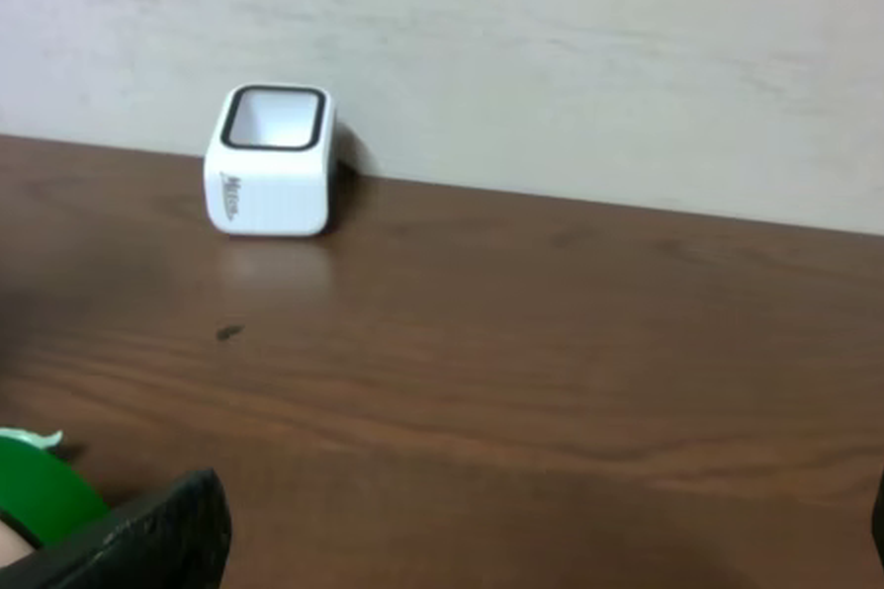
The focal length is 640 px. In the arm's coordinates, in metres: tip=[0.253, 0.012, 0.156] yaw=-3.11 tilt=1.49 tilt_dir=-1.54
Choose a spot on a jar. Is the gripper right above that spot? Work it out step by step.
Jar: pixel (2, 499)
Going straight down, the gripper lands: below the image
Offset right in the image ≈ -0.168 m
Offset up in the image ≈ 0.078 m
Image right, in the arm's axes = (cos(yaw), sin(yaw)) = (cos(-3.11), sin(-3.11)) = (-1.000, -0.032)
Image up, in the arm's axes = (-sin(yaw), cos(yaw)) = (0.032, -1.000)
Move = offset right * image right + offset up * image up = -0.168 * (-1.000, -0.032) + 0.078 * (0.032, -1.000) = (0.170, -0.073) m
Target = tip + move = (0.253, 0.012) + (0.170, -0.073) = (0.423, -0.061) m
Distance to move = sqrt(0.170^2 + (-0.073)^2) = 0.185 m
Lined up (within 0.02 m)? 0.185 >= 0.02, so no
